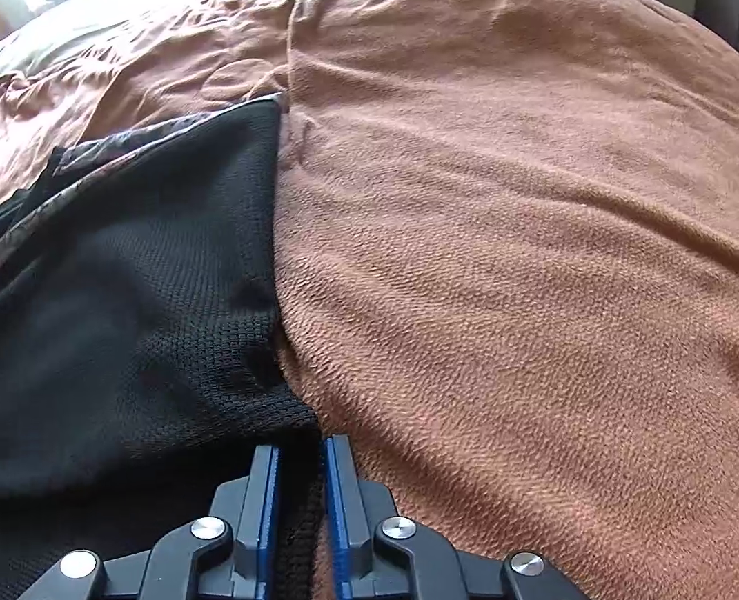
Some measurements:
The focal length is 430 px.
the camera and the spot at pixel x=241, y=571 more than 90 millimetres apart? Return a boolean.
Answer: false
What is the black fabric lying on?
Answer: A brown blanket
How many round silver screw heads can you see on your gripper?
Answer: Four
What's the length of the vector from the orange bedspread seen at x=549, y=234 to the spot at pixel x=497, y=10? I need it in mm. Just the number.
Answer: 204
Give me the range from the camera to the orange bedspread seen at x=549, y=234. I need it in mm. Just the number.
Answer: 157
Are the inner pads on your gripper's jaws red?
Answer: No, the inner pads on the gripper's jaws are blue.
